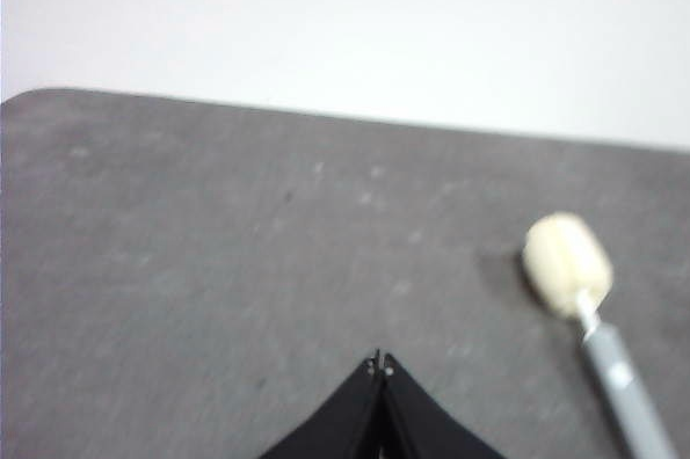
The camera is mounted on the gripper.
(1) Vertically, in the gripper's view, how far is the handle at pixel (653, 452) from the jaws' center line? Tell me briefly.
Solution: Should be 12.4 cm down.
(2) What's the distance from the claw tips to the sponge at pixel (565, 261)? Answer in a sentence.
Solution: It's 29.0 cm.
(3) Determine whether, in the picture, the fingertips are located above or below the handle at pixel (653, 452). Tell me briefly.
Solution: In the picture, the fingertips are above the handle at pixel (653, 452).
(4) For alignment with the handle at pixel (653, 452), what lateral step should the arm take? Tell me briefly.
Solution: Best guess: 14.8 cm right.
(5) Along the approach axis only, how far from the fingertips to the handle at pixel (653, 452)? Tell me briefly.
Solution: 11.9 cm or so.
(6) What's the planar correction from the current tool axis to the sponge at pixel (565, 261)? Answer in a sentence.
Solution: You'd move 13.6 cm right and 6.1 cm down.
